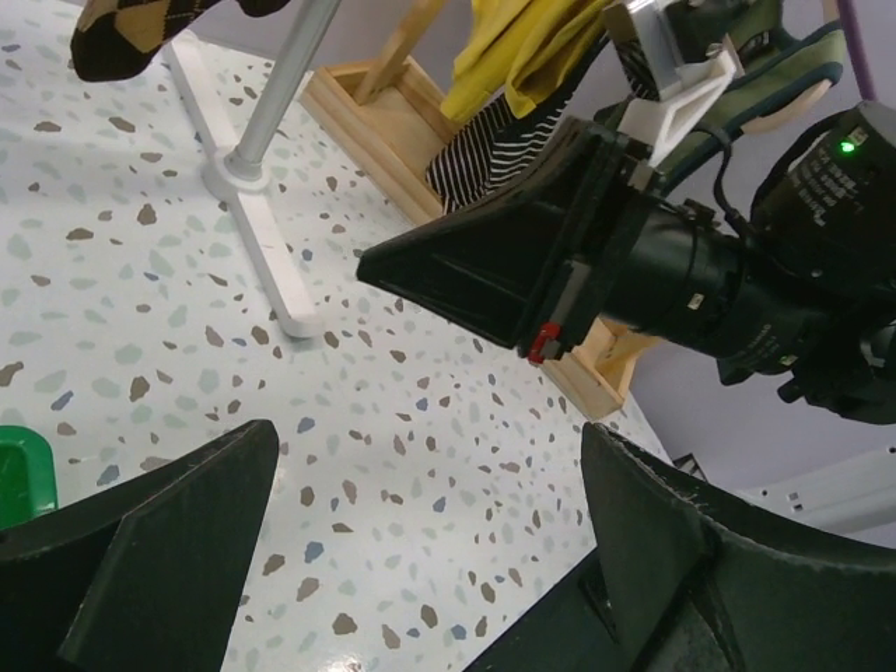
Question: Am I, at my fingertips, closer than 80 cm to the argyle sock?
Answer: yes

